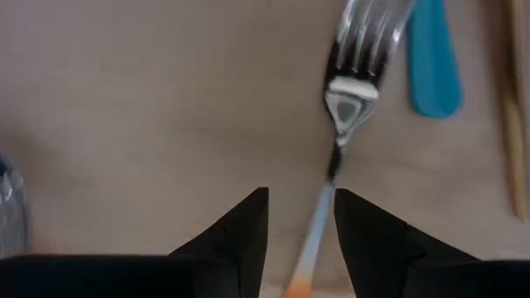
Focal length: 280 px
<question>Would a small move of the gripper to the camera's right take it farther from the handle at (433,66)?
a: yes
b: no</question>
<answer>b</answer>
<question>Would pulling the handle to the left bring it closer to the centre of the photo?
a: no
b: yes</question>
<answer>b</answer>
